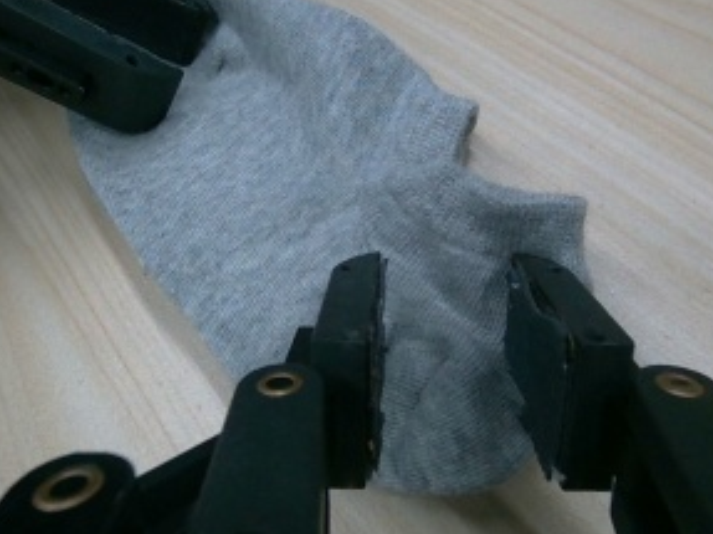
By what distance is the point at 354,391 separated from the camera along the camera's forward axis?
0.228ft

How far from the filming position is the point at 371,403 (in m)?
0.071

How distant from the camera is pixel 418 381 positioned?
0.091m

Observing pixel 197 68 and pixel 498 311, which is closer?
pixel 498 311

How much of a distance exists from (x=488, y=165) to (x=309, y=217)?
0.162 feet

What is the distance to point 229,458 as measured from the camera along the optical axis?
2.23 inches

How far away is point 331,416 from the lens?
7.0 cm

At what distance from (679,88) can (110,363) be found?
0.160 m

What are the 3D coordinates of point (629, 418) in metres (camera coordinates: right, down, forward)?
(0.034, 0.019, 0.065)

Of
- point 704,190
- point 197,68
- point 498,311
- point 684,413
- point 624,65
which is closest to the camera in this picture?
point 684,413

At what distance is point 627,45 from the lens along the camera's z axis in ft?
0.475

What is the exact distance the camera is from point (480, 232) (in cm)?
9.7

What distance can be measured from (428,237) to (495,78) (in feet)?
0.240

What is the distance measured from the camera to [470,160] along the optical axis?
0.139 m

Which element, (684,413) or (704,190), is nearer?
(684,413)

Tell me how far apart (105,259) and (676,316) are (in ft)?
0.461

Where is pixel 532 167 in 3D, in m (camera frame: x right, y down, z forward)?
(0.045, -0.025, 0.134)

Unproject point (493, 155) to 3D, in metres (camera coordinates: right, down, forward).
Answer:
(0.036, -0.029, 0.138)

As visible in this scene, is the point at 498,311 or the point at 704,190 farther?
the point at 704,190

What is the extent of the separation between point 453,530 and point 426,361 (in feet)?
0.116

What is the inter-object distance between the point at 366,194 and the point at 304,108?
4.1 centimetres

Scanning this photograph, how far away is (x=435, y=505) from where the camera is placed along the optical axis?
0.306ft

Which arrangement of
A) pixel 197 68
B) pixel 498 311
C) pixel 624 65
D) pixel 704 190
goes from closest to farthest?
pixel 498 311
pixel 704 190
pixel 624 65
pixel 197 68
